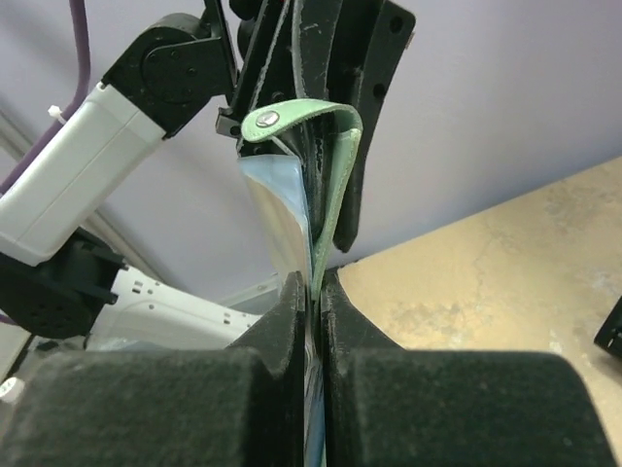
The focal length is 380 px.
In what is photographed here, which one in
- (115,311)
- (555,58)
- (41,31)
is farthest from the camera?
(555,58)

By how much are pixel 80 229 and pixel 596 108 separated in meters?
0.794

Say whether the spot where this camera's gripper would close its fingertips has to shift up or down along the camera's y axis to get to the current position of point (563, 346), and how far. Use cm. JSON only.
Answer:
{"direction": "down", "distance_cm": 12.1}

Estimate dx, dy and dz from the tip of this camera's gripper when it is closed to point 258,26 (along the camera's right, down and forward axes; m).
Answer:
(-0.026, -0.113, 0.024)

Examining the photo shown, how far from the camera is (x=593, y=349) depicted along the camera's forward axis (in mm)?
461

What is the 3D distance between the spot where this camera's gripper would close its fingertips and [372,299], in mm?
530

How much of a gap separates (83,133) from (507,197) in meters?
0.704

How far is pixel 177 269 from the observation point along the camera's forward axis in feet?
2.495

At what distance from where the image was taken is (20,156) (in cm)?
57.0

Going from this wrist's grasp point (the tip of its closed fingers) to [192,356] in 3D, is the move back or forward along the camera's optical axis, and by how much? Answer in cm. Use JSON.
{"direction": "back", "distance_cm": 11.5}

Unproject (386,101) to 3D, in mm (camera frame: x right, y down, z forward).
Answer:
(109, -216, 601)

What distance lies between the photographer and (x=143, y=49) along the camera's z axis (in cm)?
23.9

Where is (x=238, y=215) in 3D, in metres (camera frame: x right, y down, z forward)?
(-0.144, -0.042, 0.700)

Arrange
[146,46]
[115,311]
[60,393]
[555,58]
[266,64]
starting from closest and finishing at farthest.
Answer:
[60,393], [266,64], [146,46], [115,311], [555,58]

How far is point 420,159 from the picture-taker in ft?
2.188

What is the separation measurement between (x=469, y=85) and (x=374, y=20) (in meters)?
0.481

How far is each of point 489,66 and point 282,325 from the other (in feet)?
2.079

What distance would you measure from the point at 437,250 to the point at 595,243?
0.763 feet

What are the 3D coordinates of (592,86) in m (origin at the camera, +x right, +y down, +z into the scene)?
(0.453, -0.251, 0.621)

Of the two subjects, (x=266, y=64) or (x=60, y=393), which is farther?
(x=266, y=64)

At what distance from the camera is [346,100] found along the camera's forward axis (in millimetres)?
204

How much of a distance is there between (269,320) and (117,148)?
0.247 meters

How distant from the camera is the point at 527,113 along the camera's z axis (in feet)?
2.087

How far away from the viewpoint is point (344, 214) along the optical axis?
20.0 centimetres

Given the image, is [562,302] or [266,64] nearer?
[266,64]

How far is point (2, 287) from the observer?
1.036 ft

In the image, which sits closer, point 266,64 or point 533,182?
point 266,64
